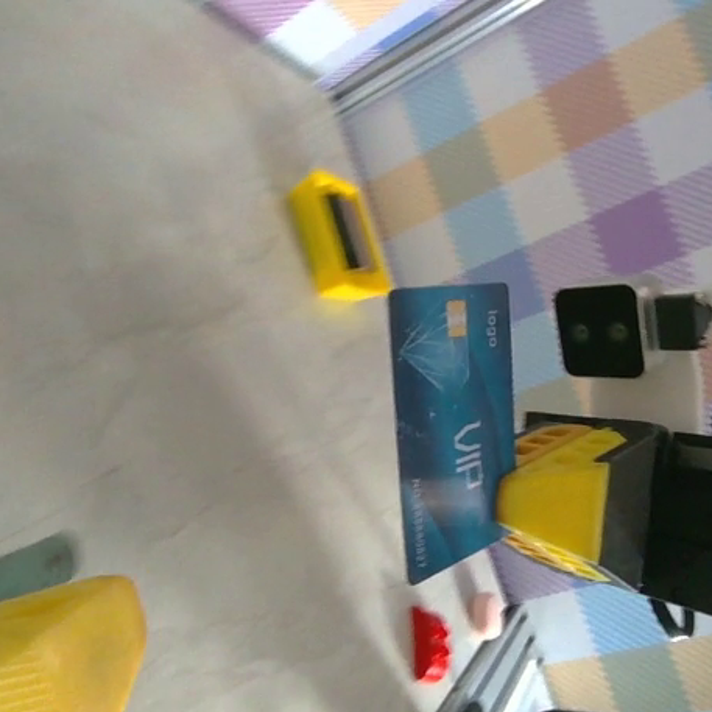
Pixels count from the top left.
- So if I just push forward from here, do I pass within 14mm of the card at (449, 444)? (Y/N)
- N
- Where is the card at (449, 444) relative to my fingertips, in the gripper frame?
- 3mm right, 26mm down, 87mm forward
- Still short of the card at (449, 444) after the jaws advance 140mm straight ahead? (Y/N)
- N
